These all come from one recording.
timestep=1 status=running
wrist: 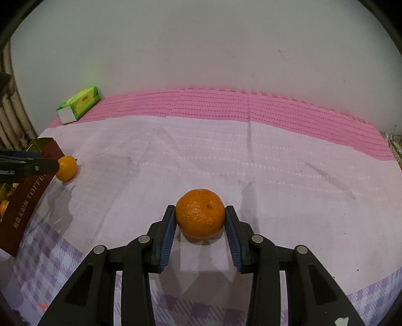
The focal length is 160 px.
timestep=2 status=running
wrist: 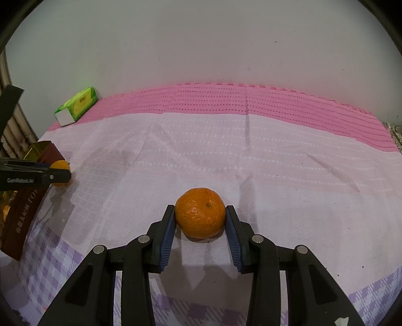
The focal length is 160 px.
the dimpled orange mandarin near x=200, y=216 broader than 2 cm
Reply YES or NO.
YES
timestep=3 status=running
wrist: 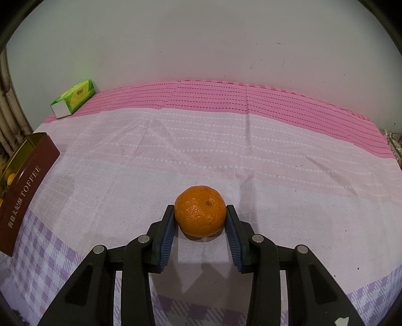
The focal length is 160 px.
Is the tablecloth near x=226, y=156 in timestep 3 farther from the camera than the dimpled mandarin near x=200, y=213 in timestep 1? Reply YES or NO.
YES
